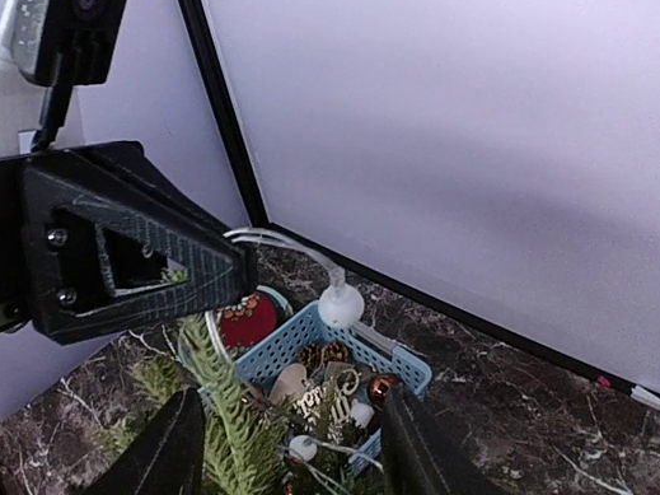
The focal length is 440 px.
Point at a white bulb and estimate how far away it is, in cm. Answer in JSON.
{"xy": [341, 304], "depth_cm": 14.1}
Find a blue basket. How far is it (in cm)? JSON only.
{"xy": [267, 360], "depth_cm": 57.5}
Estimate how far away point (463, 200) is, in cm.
53.9
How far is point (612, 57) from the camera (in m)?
0.314
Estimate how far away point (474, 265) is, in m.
0.581
